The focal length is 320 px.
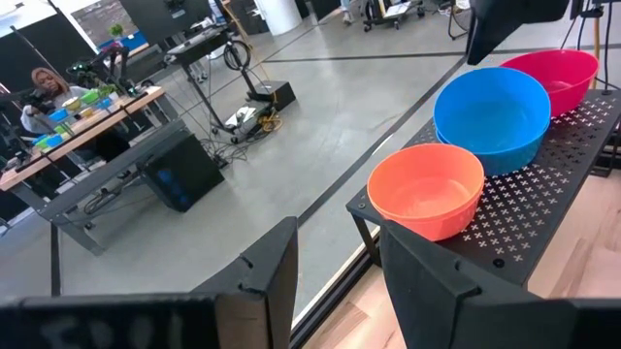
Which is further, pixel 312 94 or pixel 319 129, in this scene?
pixel 312 94

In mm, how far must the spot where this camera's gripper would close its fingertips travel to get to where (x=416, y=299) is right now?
38

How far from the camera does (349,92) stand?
311.5 centimetres

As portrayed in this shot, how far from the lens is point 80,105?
7.955ft

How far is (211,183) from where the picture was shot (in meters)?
2.598

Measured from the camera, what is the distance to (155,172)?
2.284m

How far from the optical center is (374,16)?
4288mm

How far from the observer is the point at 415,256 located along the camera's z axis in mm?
77

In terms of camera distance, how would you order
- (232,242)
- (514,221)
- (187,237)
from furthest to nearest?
1. (187,237)
2. (232,242)
3. (514,221)

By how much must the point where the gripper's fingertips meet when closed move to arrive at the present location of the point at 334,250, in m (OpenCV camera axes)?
(0.100, 0.366, 1.544)

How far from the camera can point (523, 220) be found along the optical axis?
309mm

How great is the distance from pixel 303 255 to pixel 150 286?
104.7 cm

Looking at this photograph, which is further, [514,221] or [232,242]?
[232,242]

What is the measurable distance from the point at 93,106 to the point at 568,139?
3028mm

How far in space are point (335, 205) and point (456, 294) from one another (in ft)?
6.147

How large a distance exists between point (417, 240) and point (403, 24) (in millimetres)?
4618

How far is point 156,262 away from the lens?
2145 millimetres

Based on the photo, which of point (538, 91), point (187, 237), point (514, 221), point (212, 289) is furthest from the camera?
point (187, 237)

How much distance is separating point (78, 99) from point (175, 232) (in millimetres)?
1291

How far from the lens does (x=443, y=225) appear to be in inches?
11.91

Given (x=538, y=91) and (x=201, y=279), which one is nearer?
(x=538, y=91)

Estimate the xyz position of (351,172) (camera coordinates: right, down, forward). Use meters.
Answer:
(0.259, -0.036, 2.121)

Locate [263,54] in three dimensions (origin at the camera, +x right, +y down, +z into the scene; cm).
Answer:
(-81.9, -201.6, 514.6)

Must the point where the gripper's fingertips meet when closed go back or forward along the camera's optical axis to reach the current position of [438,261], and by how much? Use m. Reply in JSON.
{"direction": "back", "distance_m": 0.036}

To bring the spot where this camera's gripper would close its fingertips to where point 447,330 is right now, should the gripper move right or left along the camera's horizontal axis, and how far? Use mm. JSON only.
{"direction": "right", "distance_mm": 17}

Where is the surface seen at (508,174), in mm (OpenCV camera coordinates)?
(225, -4, 359)

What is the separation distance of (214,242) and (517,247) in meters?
2.005
